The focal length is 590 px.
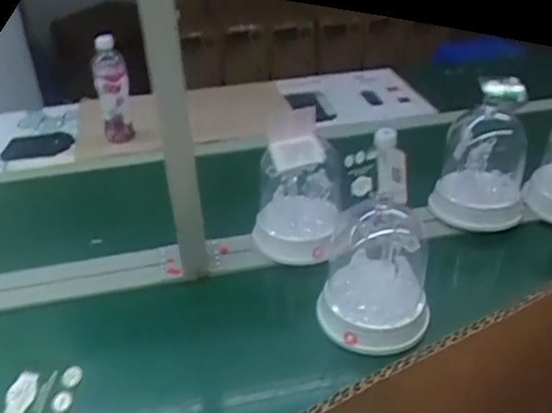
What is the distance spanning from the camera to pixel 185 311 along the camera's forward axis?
3.310ft

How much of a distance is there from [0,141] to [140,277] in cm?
61.0

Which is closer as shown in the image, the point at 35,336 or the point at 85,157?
the point at 35,336

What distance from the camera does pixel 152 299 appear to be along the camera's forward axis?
993mm

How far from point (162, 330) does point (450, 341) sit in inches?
31.25

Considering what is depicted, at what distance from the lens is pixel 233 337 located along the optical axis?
105.6 cm

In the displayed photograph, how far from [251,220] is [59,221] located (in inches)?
16.33

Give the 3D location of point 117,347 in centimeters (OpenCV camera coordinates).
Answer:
(-27.9, 24.8, 104.5)

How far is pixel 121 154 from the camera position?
1393 mm

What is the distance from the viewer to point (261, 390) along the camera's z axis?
1.12m

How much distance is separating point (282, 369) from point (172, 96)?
1.876ft

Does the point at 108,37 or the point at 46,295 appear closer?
the point at 46,295

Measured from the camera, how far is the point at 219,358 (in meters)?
1.09

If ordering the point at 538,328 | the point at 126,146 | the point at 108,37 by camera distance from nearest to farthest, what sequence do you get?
1. the point at 538,328
2. the point at 108,37
3. the point at 126,146

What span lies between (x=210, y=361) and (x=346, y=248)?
1.328ft

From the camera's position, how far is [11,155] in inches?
50.06

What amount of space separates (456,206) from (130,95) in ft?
2.37

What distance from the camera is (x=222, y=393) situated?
112.3 cm

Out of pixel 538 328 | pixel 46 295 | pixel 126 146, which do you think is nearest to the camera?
pixel 538 328

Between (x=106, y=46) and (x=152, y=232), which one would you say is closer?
(x=152, y=232)

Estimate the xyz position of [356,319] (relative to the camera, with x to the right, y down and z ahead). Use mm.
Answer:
(107, 151, 789)

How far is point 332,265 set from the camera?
870mm

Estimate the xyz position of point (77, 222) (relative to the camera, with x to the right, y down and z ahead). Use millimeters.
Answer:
(-388, 31, 1163)
